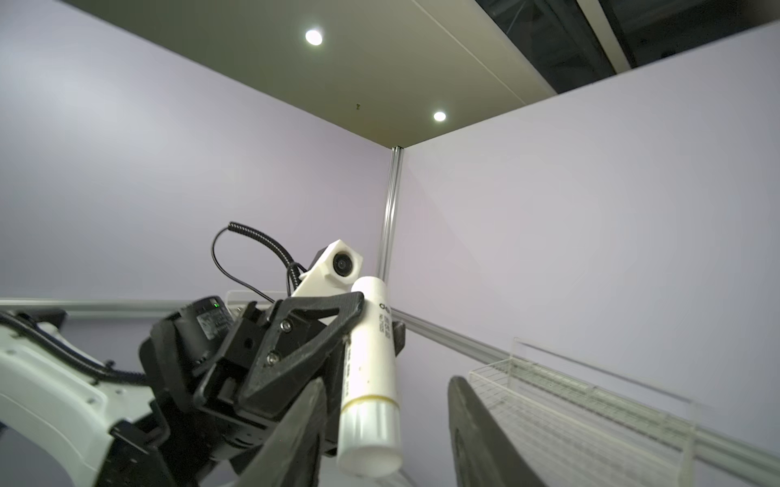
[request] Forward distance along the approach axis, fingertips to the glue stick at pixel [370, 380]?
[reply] Approx. 1.4 centimeters.
